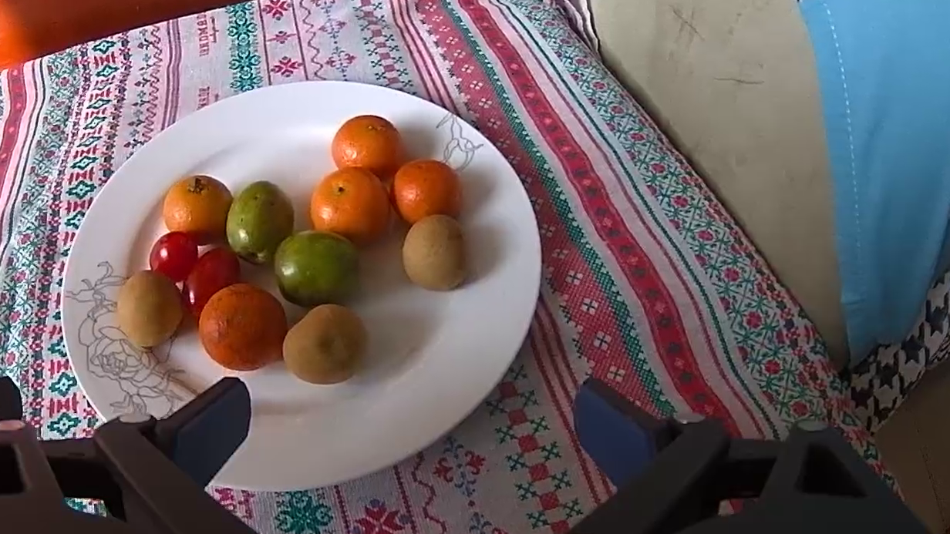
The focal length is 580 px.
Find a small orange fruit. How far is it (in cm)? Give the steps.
Position in the image: (426, 187)
Edges: (393, 195), (460, 184)
Size in the image = sqrt((460 - 393)^2 + (195 - 184)^2) = 68 px
Real size: about 2.7 cm
Depth = focal length * real size / size in the image = 580 * 2.7 / 68 = 23.0 cm
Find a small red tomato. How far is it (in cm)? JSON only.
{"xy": [173, 256], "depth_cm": 21.1}
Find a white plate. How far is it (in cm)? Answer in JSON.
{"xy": [439, 350], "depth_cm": 20.3}
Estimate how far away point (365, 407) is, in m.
0.19
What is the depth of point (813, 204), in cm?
18.9
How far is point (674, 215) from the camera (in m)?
0.23
